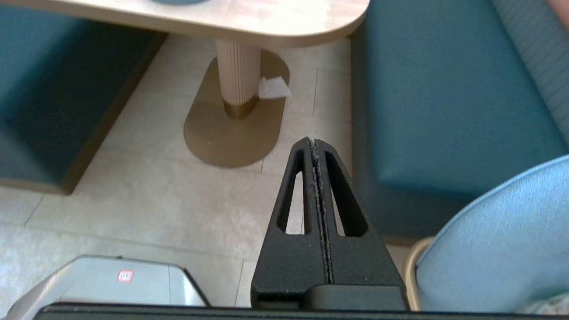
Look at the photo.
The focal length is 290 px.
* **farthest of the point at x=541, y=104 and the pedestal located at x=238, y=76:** the pedestal located at x=238, y=76
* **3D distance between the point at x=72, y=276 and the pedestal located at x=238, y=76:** 76.4 cm
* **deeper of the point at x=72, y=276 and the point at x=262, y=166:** the point at x=262, y=166
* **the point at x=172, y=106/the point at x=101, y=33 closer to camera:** the point at x=101, y=33
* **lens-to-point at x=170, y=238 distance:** 92.8 cm
